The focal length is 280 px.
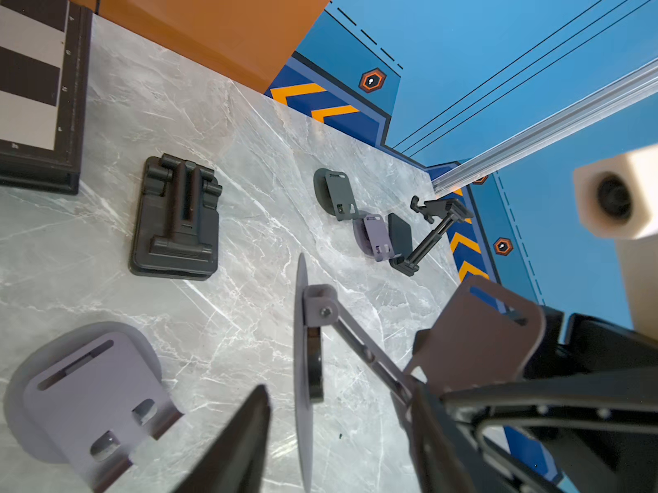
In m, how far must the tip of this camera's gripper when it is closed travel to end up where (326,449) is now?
0.279

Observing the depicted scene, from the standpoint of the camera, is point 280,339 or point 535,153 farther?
point 535,153

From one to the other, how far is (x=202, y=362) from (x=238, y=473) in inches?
8.82

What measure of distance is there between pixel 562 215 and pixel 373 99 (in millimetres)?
502

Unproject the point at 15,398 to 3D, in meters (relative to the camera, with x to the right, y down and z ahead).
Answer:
(-0.200, 0.092, 0.188)

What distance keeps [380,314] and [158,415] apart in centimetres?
31.7

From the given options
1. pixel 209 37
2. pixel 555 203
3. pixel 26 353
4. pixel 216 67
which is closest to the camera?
pixel 26 353

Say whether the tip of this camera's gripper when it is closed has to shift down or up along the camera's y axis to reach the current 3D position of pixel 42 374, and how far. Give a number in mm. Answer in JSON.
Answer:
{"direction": "down", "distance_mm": 27}

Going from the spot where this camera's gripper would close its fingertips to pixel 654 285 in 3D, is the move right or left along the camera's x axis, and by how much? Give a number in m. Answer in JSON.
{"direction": "right", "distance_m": 0.127}

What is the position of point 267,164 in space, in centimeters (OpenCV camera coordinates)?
(-8.6, -10.8, 39.1)

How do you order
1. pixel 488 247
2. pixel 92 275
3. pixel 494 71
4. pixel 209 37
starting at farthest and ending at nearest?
pixel 488 247 → pixel 494 71 → pixel 209 37 → pixel 92 275

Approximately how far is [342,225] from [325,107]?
0.663 ft

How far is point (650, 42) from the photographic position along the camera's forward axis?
0.451 meters

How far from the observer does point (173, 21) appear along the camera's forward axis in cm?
32.9

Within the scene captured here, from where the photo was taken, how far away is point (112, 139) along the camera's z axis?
0.893 ft

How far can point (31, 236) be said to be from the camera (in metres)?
0.217

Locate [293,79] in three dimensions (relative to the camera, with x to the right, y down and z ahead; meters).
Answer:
(-0.054, -0.242, 0.426)

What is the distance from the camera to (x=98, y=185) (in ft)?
0.834

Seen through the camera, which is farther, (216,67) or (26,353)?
(216,67)

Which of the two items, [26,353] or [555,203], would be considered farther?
[555,203]

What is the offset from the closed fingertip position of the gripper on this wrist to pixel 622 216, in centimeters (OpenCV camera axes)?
(11.0, -6.0, 0.6)

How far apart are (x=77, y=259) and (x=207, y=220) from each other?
4.00 inches

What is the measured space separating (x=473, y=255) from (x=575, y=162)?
0.296m

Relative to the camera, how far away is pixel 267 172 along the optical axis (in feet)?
1.266

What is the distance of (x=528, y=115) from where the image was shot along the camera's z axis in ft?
1.926

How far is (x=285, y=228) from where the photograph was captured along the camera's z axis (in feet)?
1.238

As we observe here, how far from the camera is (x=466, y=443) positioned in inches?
2.68
